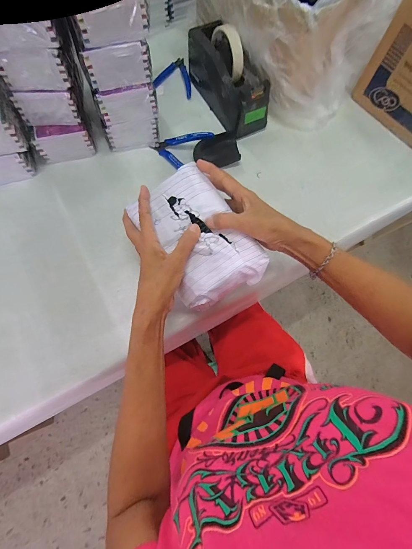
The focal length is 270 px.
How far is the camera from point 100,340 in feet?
1.32

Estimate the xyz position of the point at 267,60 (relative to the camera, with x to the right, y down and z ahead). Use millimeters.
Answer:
(105, -369, 464)

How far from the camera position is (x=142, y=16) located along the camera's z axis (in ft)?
1.15

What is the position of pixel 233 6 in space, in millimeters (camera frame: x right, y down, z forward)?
(45, -433, 435)

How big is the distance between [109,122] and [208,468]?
50.5 centimetres

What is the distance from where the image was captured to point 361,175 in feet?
1.64

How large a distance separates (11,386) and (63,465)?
0.86 metres

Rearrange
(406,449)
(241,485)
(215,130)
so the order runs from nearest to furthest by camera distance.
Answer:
(406,449)
(241,485)
(215,130)

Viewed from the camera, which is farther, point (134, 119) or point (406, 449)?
point (134, 119)

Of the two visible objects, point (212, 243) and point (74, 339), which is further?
point (74, 339)

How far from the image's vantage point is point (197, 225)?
347mm

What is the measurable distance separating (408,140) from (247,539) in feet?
2.18

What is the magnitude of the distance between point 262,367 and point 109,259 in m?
0.34

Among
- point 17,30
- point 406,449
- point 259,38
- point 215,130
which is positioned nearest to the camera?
point 406,449

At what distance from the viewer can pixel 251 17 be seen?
42.2 centimetres

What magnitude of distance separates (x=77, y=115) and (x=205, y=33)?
0.28 meters

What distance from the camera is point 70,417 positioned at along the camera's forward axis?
104.1 cm

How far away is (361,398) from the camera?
9.73 inches

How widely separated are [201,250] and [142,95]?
28.3 cm

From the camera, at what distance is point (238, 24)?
44.3 cm

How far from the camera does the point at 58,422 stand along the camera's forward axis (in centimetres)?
101.9

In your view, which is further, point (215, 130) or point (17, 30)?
point (215, 130)

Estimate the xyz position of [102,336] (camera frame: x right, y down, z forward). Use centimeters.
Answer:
(-15.5, 9.3, 40.5)
